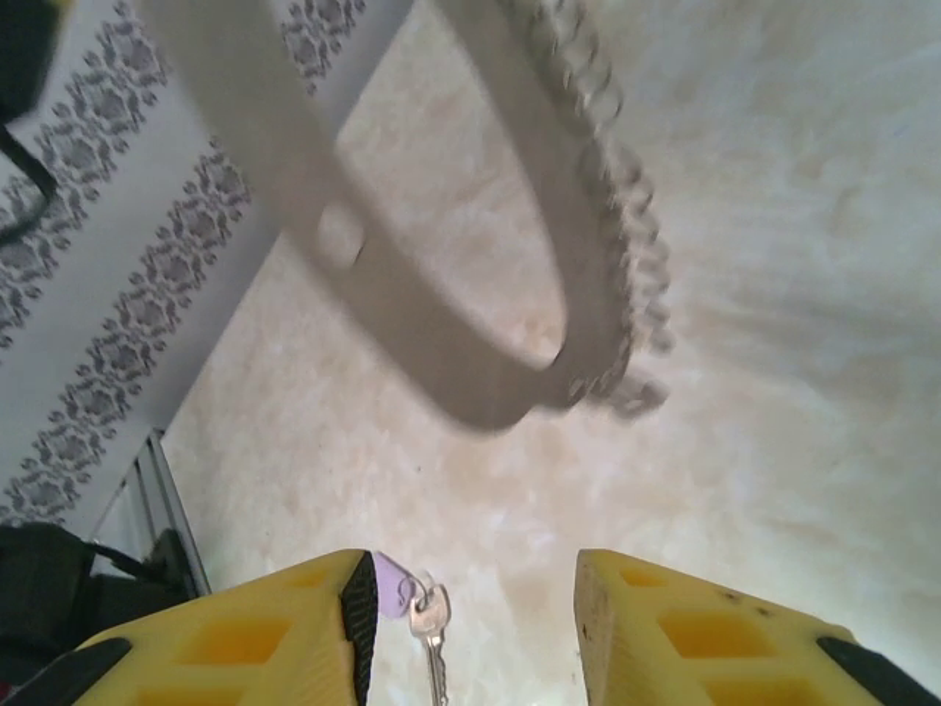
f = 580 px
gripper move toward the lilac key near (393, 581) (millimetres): left: 40 / down: 160 / forward: 150
